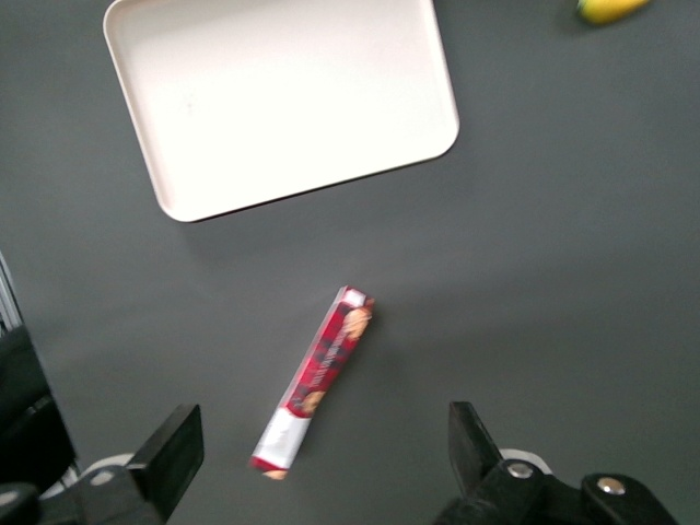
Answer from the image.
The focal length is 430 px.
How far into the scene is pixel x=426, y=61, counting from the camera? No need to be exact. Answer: 51 cm
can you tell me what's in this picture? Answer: a cream rectangular tray and a slim red and white box with cookies pictured on it sit on a dark grey surface, with part of a yellow object at the top right and black gripper parts along the bottom.
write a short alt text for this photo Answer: a slim red and white box and a cream tray on a grey surface, seen from above a robot gripper.
